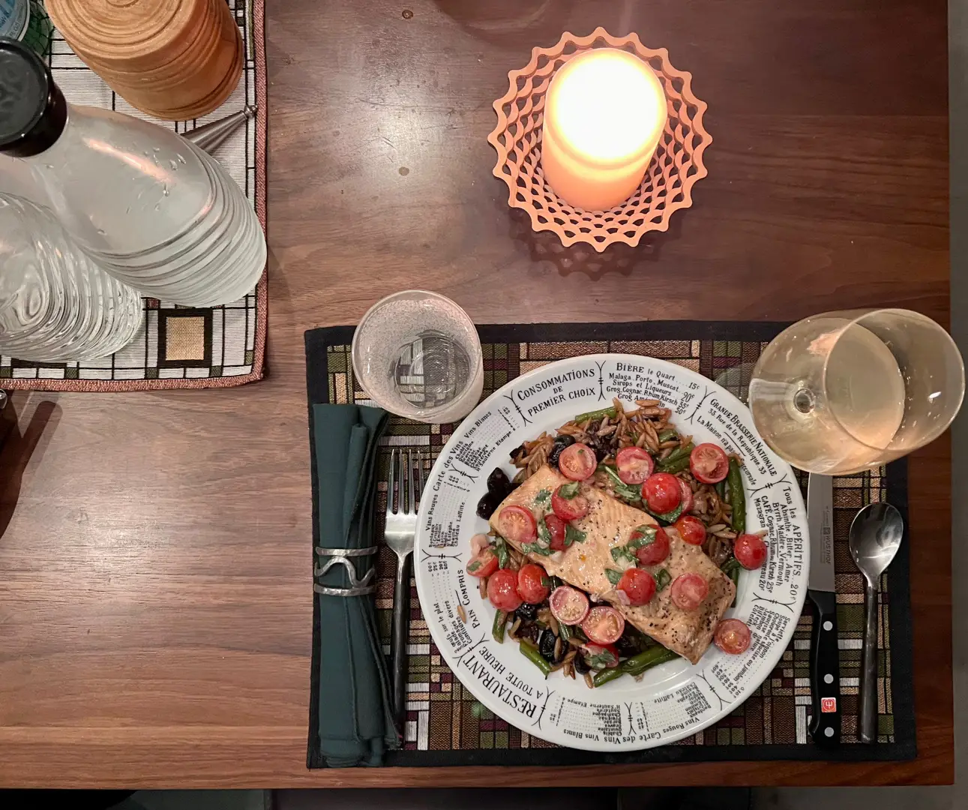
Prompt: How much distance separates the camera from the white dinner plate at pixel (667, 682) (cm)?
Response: 64.9 centimeters

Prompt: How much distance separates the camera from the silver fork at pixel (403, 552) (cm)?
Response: 66.1 centimeters

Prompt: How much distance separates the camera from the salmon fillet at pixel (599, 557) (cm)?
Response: 64.6 centimeters

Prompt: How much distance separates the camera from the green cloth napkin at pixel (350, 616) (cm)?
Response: 64.2 centimeters

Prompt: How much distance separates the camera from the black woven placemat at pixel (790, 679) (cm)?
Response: 66.6 centimeters

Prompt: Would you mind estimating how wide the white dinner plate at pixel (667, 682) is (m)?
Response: 0.272 meters

